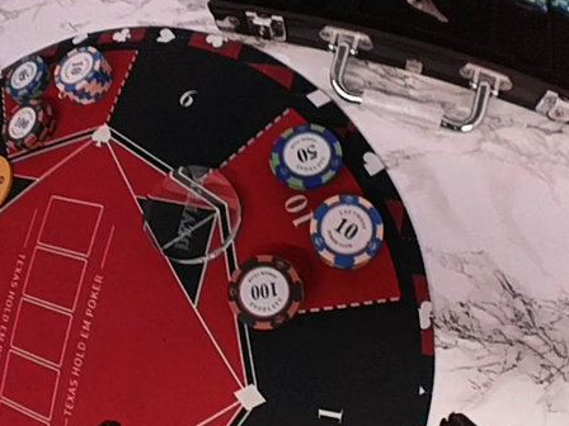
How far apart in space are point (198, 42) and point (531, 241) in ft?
0.888

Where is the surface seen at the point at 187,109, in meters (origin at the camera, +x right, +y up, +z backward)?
(-0.067, 0.071, -0.292)

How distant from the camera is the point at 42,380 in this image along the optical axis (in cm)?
24.0

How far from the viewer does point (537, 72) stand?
244mm

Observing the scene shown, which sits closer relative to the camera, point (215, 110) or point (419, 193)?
point (419, 193)

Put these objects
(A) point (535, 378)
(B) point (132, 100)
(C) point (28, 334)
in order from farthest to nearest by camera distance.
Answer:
(B) point (132, 100)
(C) point (28, 334)
(A) point (535, 378)

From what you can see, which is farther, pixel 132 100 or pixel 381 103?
pixel 132 100

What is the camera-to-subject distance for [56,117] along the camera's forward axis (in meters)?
0.304

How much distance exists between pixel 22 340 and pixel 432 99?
0.322 m

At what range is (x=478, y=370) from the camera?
22.3 cm

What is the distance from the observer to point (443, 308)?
236 mm

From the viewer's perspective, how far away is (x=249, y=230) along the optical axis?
0.854ft

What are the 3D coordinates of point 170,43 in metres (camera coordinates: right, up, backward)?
(-0.087, 0.131, -0.313)

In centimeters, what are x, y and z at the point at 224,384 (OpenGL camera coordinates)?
(-3.4, -9.7, -23.2)

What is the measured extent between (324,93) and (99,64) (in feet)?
0.533

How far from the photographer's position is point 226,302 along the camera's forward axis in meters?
0.247

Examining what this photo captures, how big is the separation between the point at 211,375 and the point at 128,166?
14.7cm

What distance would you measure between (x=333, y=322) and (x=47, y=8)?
38.5 centimetres

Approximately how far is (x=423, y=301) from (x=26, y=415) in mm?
263

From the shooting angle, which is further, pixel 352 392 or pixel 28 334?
pixel 28 334

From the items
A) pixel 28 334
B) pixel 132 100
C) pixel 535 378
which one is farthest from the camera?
pixel 132 100

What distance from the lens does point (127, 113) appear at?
29.6cm

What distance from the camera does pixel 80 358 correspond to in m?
0.243
